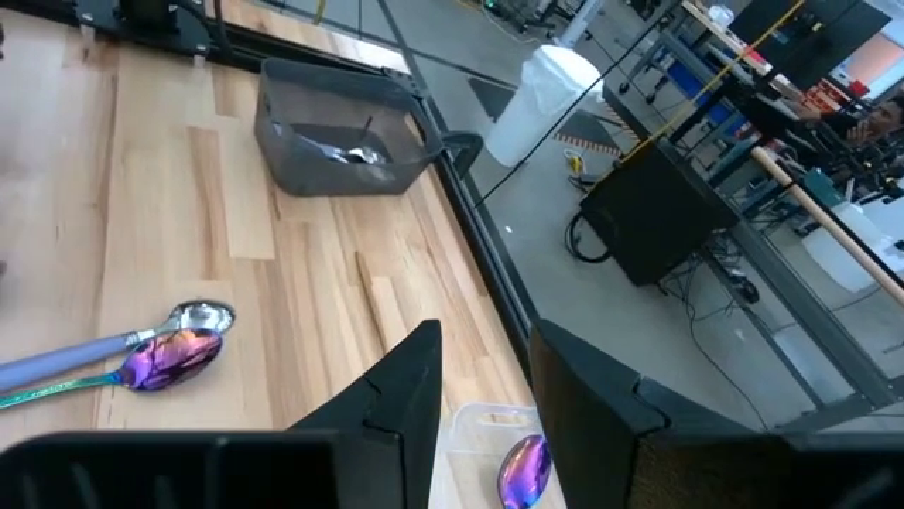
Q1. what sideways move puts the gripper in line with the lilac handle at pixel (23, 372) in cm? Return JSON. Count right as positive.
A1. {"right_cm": -28}

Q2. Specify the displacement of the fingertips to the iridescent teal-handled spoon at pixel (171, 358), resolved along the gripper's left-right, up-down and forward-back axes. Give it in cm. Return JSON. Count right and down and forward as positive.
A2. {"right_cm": -20, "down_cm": 12, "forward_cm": 18}

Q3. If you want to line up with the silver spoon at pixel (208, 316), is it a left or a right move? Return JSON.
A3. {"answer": "left"}

